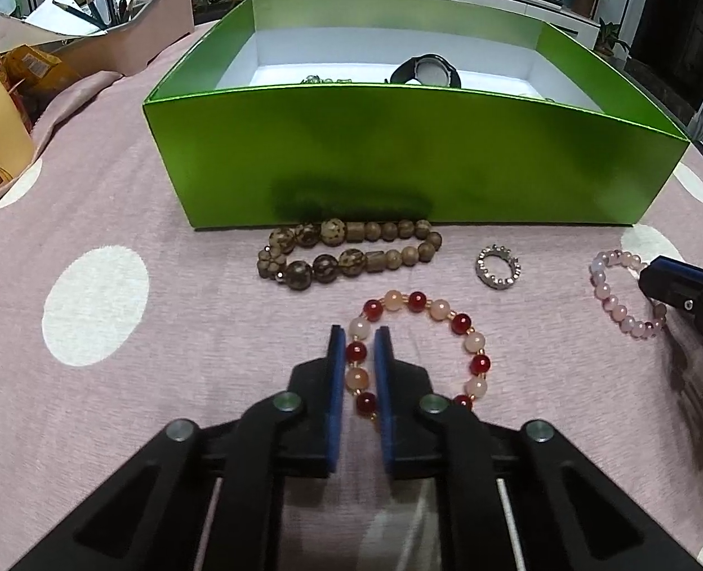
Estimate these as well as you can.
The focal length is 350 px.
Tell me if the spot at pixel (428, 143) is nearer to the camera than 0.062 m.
Nope
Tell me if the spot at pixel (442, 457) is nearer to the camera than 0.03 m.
Nope
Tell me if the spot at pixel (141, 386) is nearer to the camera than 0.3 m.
Yep
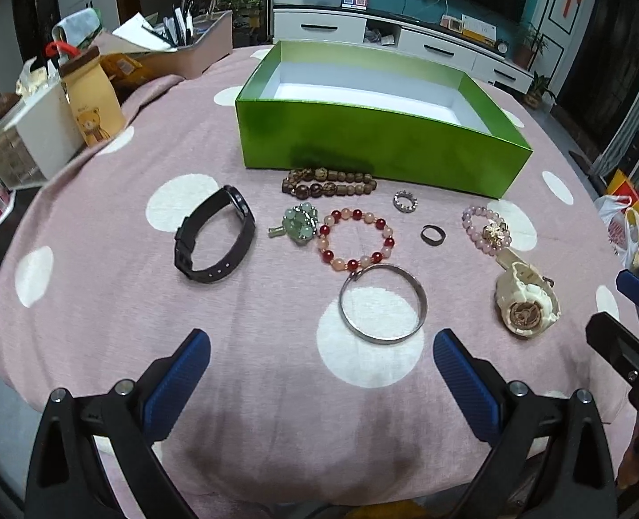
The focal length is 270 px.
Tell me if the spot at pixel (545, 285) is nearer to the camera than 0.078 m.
Nope
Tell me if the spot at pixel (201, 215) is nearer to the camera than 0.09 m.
Nope
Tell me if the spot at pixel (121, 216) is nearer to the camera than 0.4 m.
Yep
